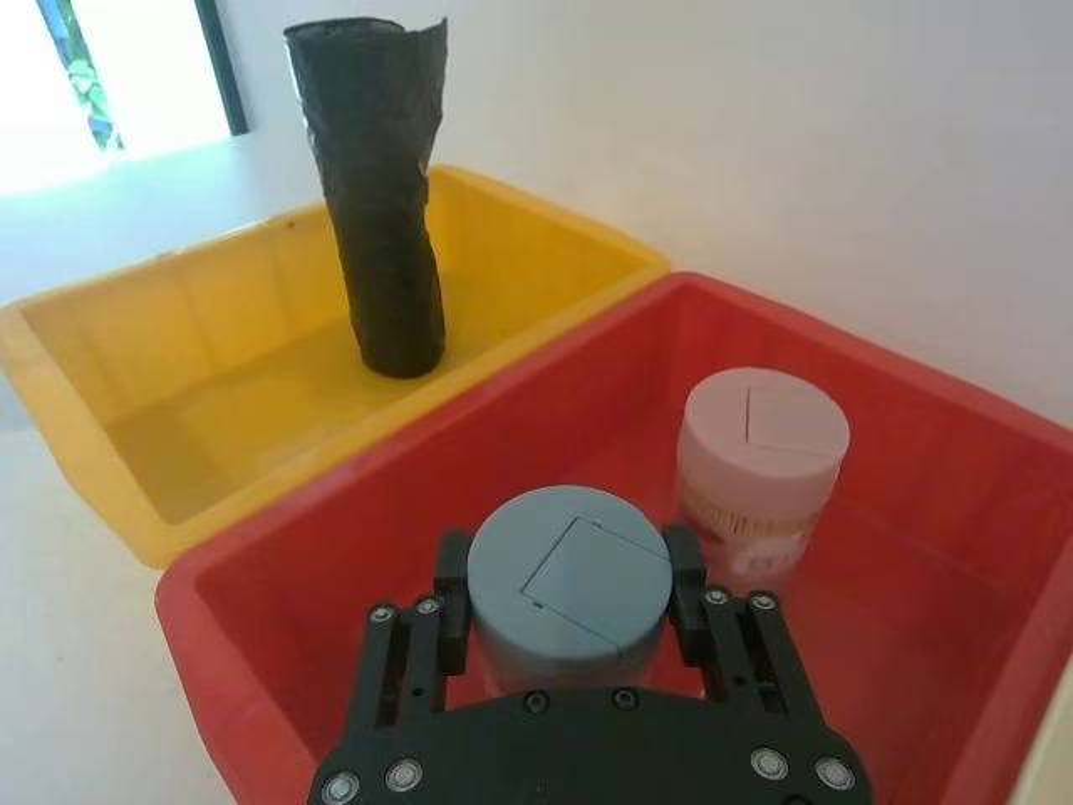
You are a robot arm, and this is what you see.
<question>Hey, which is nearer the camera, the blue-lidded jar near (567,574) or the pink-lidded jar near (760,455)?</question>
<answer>The blue-lidded jar is closest.</answer>
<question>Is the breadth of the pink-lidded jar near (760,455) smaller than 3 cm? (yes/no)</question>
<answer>no</answer>
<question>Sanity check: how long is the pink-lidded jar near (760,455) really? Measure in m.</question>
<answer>Roughly 0.067 m.</answer>
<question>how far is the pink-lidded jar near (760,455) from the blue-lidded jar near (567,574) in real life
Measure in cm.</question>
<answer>It's about 6.9 cm.</answer>
